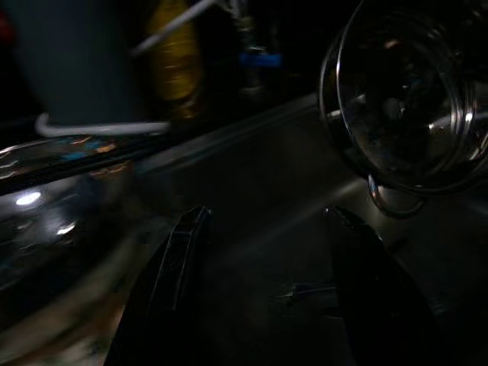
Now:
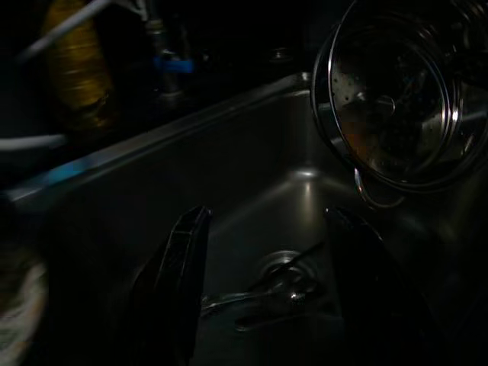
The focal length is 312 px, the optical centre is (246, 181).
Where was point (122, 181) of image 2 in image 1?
[216, 169]
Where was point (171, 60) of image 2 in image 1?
[259, 55]
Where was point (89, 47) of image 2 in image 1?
[186, 44]
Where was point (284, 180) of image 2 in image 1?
[352, 175]
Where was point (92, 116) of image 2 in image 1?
[184, 108]
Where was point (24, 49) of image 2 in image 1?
[139, 44]
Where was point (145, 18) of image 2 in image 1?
[235, 16]
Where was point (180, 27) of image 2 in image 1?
[271, 23]
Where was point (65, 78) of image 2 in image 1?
[163, 72]
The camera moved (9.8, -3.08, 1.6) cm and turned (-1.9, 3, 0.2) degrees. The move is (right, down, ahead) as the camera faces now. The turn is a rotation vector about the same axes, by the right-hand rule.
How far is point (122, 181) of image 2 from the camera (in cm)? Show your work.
Same point in image 1: (216, 169)
Lens distortion: small
Corrected for the turn = (216, 169) rotated by (1.9, -3, -0.2) degrees = (199, 159)
Disparity in x = 199 − 122 = 77 px
Pixels from centre = 199 − 246 = -47 px
Depth = (focal length × move right − pixels from centre × move ahead) / disparity = (312 × 9.8 − (-47) × 1.6) / 77 = (3057.6 − (-75.2)) / 77 = 3132.8 / 77 = 40.7 cm
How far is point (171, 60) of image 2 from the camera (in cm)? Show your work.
Same point in image 1: (259, 55)
Lens distortion: small
Corrected for the turn = (259, 55) rotated by (1.9, -3, -0.2) degrees = (242, 43)
Disparity in x = 242 − 171 = 71 px
Pixels from centre = 242 − 246 = -4 px
Depth = (focal length × move right − pixels from centre × move ahead) / disparity = (312 × 9.8 − (-4) × 1.6) / 71 = (3057.6 − (-6.4)) / 71 = 3064 / 71 = 43.2 cm
